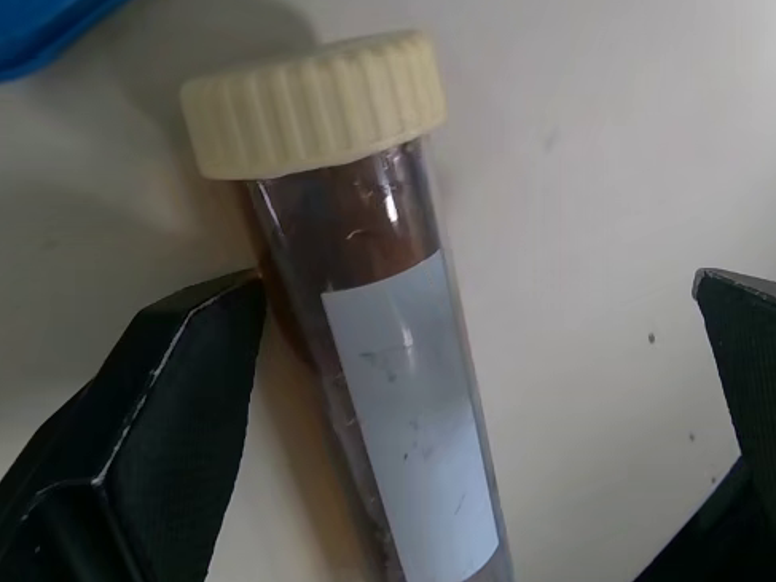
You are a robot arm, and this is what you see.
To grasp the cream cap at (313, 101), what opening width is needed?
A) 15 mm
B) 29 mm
A
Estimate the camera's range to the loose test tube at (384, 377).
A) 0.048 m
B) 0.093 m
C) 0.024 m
B
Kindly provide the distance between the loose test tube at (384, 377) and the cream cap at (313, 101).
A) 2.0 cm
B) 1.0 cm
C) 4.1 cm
C
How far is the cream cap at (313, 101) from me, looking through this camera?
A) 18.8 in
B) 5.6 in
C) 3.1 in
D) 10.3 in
C
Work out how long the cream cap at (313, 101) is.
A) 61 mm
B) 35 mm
B
